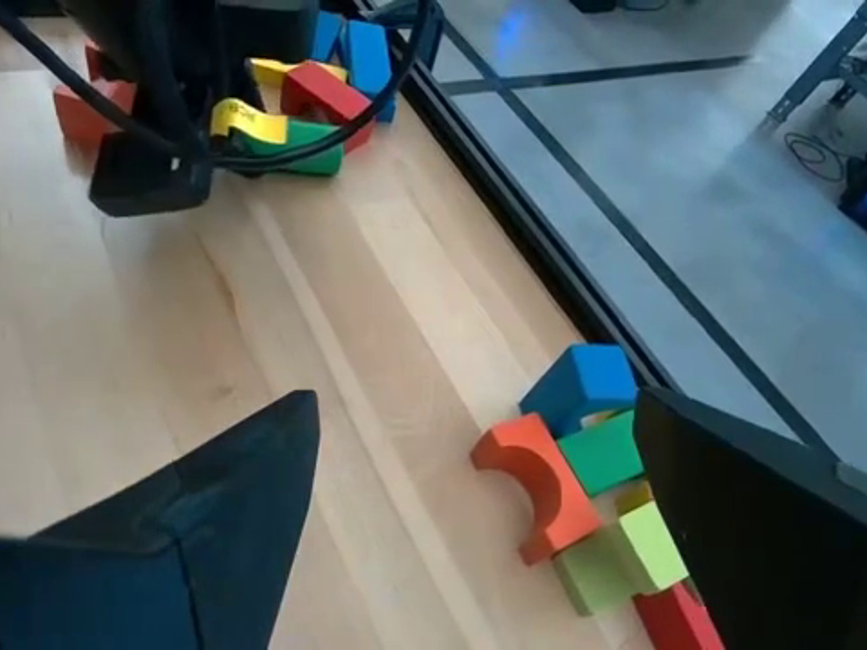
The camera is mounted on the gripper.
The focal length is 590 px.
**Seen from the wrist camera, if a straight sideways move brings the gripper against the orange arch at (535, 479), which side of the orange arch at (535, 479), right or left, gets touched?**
left

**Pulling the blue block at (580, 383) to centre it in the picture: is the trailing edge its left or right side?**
right

